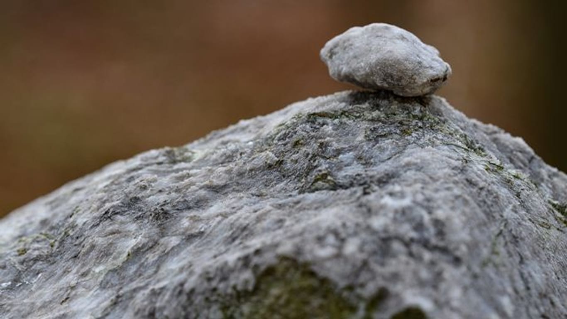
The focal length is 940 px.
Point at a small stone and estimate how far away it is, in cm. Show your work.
Position in the image: (385, 60)
Edge pixels: (322, 48), (449, 73)
Span in pixels = √((449 - 322)² + (73 - 48)²) = 129 px
Actual span ≈ 5.8 cm
Depth = focal length · actual span / span in pixels = 940 · 5.8 / 129 = 42.3 cm
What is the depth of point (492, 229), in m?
0.350
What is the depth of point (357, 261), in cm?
32.5
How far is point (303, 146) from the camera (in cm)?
40.6
